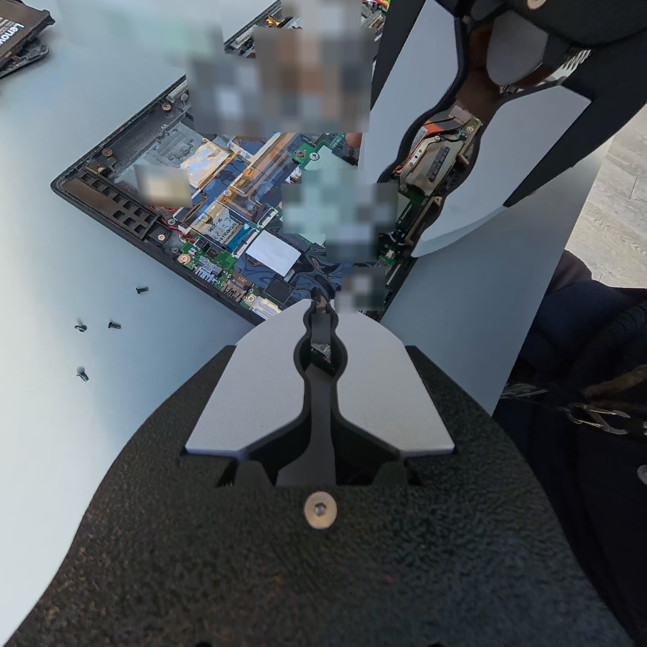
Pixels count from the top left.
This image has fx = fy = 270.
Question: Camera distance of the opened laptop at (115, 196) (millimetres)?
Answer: 169 mm

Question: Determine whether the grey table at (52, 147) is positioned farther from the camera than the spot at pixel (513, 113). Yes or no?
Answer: yes

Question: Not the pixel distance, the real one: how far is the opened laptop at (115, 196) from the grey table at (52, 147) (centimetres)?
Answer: 6.3 cm

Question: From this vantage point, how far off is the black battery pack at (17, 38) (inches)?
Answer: 7.1 in

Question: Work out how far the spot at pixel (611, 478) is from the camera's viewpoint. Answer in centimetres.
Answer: 17.8 cm

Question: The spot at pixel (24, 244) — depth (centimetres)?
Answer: 16.2 cm

